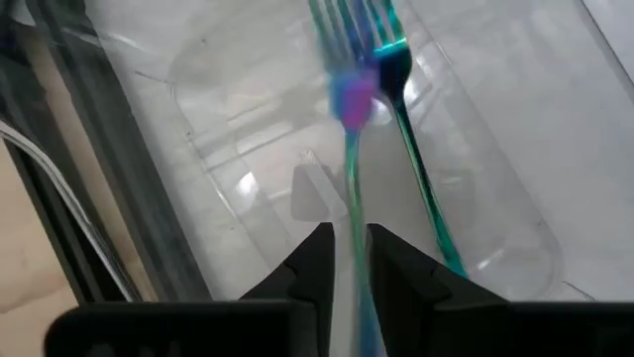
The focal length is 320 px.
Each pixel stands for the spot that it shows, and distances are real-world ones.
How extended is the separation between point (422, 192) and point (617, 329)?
0.499 feet

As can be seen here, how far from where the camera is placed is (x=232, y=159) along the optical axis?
0.177 m

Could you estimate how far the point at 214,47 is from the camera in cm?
18.6

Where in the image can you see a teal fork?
(349, 149)

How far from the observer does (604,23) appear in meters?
0.201

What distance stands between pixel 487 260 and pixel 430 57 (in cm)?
12.7

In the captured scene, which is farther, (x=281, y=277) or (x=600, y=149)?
(x=600, y=149)

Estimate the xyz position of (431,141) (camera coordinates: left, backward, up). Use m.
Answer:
(-0.066, -0.189, 0.023)

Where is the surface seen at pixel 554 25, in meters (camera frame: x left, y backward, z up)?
(-0.147, -0.199, 0.097)

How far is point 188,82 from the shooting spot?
0.182 m

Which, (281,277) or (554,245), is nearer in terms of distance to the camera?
(281,277)

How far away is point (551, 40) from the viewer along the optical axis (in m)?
0.198

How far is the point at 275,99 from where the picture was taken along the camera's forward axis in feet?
0.594

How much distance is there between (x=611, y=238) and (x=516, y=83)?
11.3cm

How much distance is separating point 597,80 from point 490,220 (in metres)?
0.113

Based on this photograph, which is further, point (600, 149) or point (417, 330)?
point (600, 149)

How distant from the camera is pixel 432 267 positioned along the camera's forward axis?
7.2 cm

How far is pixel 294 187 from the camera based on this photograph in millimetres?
174
